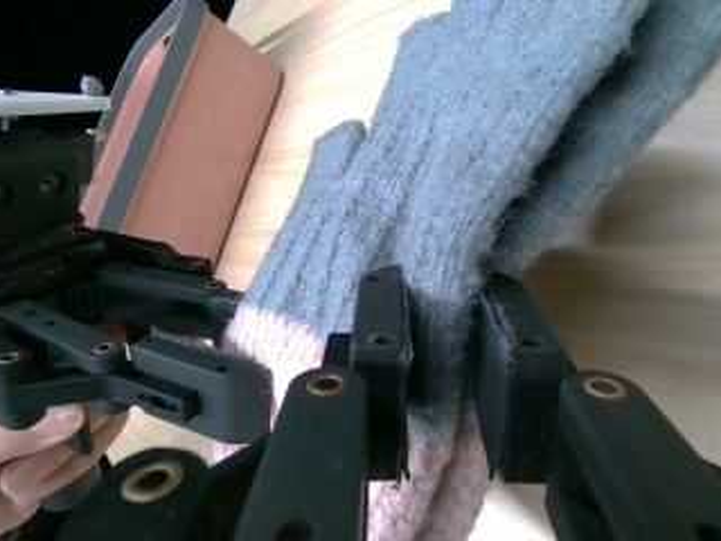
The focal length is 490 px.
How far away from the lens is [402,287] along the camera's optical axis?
0.315 feet

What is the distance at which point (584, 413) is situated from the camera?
6.0cm

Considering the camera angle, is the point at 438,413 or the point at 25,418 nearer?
the point at 438,413

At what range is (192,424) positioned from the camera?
14.3 centimetres

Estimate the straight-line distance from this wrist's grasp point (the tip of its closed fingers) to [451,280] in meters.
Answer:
0.021

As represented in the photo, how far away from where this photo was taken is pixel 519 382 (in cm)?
7.0

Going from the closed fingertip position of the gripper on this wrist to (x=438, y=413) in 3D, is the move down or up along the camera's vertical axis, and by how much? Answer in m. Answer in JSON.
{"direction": "down", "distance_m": 0.020}

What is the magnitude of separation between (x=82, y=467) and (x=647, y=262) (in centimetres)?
21.9

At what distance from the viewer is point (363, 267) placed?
122 millimetres

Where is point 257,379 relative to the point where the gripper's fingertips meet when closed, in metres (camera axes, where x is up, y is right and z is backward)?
(-0.023, -0.043, -0.023)

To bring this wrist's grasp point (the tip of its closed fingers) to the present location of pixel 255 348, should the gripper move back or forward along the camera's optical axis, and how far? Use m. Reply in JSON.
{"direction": "forward", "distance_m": 0.036}

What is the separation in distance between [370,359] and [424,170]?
56mm

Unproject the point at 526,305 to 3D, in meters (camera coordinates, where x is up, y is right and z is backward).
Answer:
(-0.006, 0.029, -0.084)

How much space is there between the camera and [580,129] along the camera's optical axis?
0.087m

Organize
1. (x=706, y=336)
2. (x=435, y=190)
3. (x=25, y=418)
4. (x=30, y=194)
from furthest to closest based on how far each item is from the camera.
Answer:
1. (x=30, y=194)
2. (x=25, y=418)
3. (x=706, y=336)
4. (x=435, y=190)

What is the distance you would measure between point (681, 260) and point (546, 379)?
0.092 metres

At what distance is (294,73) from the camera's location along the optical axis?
1.315 feet

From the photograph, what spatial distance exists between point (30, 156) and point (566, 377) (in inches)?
7.21

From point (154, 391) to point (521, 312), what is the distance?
0.342ft

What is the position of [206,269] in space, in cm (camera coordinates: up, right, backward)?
(0.0, -6.2, -20.2)

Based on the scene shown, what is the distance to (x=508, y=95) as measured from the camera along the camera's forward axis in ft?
0.308

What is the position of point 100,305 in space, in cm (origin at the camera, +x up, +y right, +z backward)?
(-1.3, -9.8, -19.1)

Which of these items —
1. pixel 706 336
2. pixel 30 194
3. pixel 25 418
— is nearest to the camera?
pixel 706 336

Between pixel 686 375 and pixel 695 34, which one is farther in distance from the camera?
pixel 686 375

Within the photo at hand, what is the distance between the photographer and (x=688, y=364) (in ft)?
0.407

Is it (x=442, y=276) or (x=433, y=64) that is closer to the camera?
(x=442, y=276)

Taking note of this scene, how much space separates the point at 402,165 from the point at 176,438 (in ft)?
0.989
